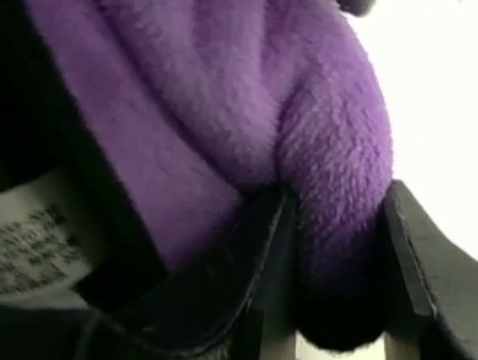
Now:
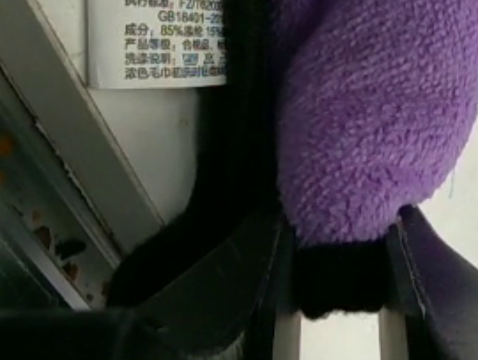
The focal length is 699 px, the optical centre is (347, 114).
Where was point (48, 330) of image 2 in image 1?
on the gripper
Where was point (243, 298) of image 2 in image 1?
on the gripper
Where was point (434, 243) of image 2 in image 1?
on the gripper
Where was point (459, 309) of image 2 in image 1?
on the gripper
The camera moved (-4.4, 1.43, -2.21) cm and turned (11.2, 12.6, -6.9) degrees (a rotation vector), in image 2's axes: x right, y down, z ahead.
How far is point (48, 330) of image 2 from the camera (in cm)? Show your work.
Match in image 1: it moves with the camera, so can't triangulate
Depth by eye ≈ 3.4 cm
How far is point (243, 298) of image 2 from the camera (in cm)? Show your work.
Match in image 1: it moves with the camera, so can't triangulate
Depth by eye ≈ 8.5 cm
